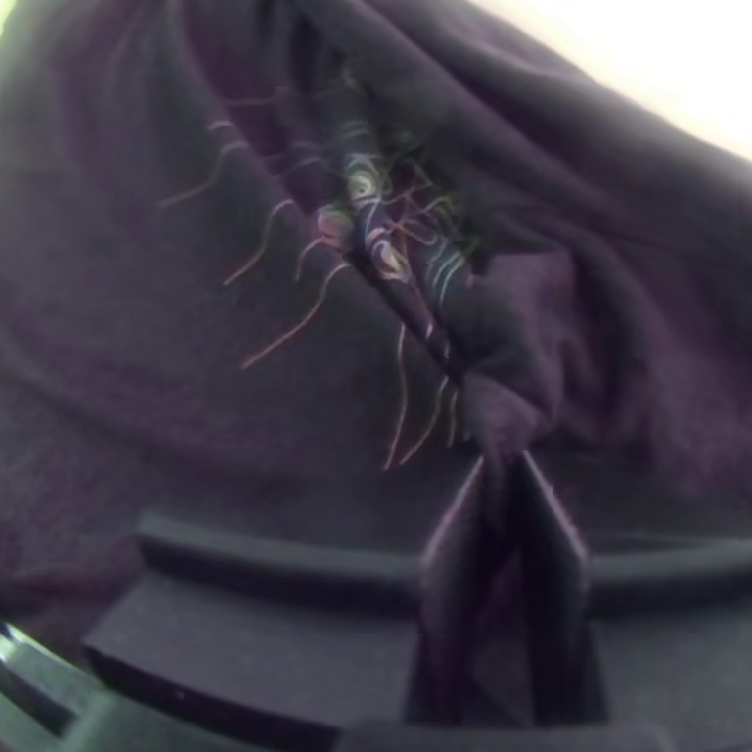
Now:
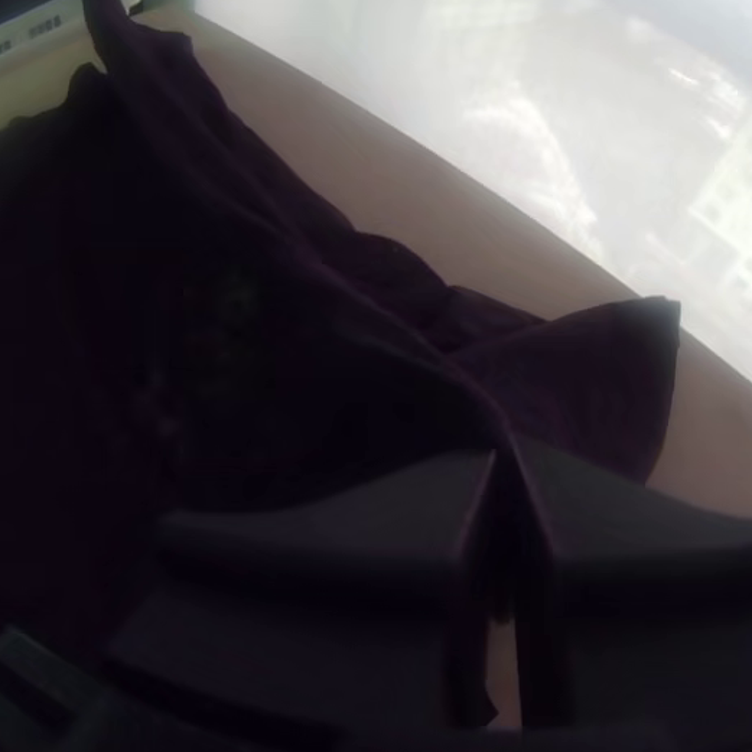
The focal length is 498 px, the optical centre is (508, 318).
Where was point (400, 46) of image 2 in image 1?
out of view
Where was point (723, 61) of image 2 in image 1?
out of view
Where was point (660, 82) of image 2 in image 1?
out of view
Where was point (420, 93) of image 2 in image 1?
out of view
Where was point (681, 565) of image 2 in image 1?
on the gripper
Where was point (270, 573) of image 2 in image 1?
on the gripper
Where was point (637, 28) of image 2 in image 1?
out of view
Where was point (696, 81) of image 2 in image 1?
out of view
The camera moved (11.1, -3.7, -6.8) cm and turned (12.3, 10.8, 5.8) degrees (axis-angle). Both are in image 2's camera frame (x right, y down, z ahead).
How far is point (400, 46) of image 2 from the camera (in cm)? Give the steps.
In image 1: out of view, so can't triangulate
Depth ≈ 63.4 cm
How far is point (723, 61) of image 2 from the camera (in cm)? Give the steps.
In image 1: out of view, so can't triangulate
Depth ≈ 43.6 cm
